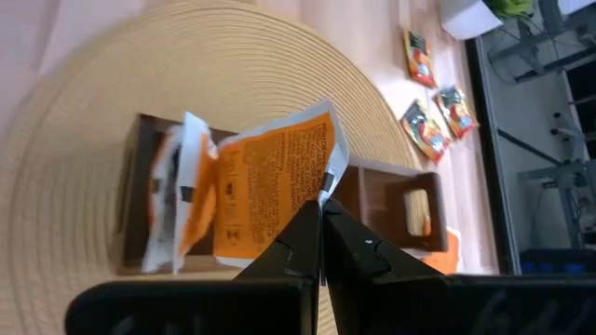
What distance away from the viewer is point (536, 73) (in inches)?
124.22

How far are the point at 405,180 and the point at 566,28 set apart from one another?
339.2 cm

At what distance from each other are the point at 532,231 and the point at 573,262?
456mm

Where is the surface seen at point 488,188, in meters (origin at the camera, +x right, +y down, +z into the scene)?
(0.293, 0.034, 0.462)

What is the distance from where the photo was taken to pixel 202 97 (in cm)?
22.9

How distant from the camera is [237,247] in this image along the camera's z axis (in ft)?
0.46

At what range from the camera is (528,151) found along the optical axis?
287.0 cm

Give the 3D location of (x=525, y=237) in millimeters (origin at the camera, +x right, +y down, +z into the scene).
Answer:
(1859, 583, 2441)

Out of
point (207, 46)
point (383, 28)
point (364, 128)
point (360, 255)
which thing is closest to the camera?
point (360, 255)

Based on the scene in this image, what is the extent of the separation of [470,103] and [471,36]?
4.52 inches

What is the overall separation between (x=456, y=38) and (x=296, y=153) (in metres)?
0.52

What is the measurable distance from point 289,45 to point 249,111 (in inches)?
3.48

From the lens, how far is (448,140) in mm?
416

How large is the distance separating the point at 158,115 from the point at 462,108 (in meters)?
0.43

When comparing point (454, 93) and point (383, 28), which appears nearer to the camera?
point (383, 28)

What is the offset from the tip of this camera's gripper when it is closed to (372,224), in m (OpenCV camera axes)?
(0.061, 0.037, 0.181)

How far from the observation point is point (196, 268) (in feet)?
0.51

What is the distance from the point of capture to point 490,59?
2804 mm

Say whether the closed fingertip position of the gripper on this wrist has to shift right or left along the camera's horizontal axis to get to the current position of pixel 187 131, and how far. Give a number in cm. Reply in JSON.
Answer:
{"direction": "left", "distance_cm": 5.6}

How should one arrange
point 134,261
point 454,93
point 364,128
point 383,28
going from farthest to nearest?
point 454,93, point 383,28, point 364,128, point 134,261

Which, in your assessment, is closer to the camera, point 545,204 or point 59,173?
point 59,173

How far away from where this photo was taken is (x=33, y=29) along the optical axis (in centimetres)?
17.7

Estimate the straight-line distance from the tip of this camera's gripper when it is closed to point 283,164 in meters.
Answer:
0.03

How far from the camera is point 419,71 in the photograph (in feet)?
1.37

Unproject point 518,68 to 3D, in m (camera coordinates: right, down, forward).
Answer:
(2.330, -1.030, 3.163)

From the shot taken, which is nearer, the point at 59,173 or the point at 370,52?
the point at 59,173

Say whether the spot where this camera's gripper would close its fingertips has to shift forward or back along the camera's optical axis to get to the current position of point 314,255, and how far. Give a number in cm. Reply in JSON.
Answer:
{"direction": "back", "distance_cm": 4.2}
